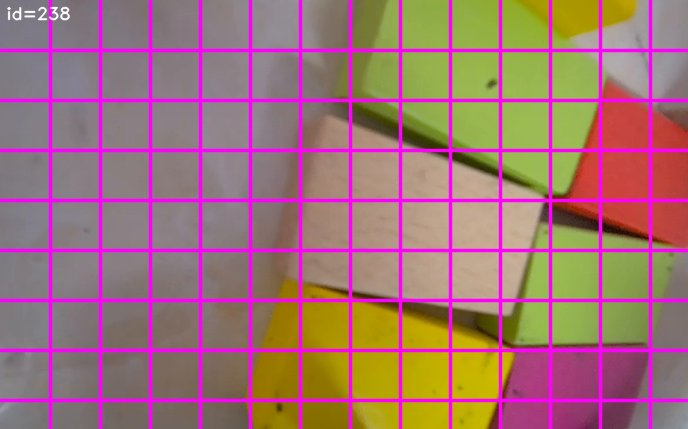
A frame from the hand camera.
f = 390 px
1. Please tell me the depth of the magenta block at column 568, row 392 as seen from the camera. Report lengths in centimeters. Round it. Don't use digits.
Eleven centimetres.
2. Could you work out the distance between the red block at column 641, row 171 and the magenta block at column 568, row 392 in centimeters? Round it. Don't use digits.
Six centimetres.
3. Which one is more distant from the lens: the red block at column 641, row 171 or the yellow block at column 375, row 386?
The red block.
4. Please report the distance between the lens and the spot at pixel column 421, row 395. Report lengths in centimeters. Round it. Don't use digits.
Nine centimetres.
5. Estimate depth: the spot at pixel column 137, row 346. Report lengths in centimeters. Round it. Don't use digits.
Eight centimetres.
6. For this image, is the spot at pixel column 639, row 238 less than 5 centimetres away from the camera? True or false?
False.
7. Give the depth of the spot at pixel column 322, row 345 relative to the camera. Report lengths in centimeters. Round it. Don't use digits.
Eight centimetres.
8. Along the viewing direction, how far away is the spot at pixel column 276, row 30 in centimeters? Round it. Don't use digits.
Eight centimetres.
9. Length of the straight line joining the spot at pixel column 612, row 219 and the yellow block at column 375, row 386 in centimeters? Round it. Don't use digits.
Eight centimetres.
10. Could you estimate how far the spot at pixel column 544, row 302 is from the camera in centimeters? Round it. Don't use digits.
Ten centimetres.
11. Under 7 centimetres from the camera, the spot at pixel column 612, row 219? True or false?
False.
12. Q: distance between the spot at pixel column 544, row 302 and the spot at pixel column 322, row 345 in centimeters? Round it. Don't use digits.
Six centimetres.
